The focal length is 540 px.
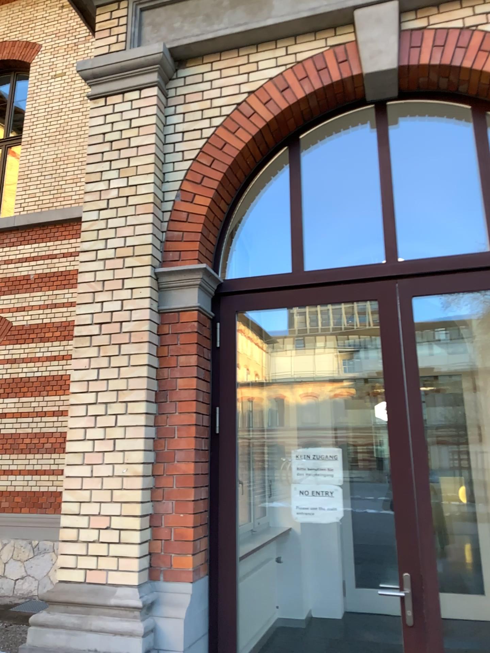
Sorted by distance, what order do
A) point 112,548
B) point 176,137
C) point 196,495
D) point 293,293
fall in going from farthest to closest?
point 176,137
point 293,293
point 196,495
point 112,548

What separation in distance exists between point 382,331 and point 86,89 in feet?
8.67

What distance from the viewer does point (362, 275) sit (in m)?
3.30

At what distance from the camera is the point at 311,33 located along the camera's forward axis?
3.56 meters

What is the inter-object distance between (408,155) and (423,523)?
2806 millimetres

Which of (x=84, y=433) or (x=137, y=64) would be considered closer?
(x=84, y=433)

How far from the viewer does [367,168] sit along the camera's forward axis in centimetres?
415

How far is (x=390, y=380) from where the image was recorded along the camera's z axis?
122 inches

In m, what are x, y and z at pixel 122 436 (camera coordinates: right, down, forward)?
(-0.70, 0.67, 3.10)

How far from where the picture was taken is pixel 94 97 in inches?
149

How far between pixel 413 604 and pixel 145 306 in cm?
219

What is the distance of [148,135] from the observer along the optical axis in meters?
3.58

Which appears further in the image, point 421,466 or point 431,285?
point 431,285

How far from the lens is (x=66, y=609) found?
287 centimetres

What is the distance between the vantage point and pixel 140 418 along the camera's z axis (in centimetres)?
309

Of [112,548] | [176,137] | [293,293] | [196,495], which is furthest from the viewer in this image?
[176,137]

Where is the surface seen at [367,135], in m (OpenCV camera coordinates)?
(0.95, -1.42, 4.15)

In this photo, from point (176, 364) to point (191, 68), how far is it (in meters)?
2.08

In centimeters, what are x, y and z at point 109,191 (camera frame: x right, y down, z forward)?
(-88, -85, 356)

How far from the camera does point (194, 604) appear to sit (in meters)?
2.96

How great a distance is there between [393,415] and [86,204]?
7.76 ft

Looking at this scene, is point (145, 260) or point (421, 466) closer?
point (421, 466)

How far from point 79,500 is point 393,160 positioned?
3402 millimetres
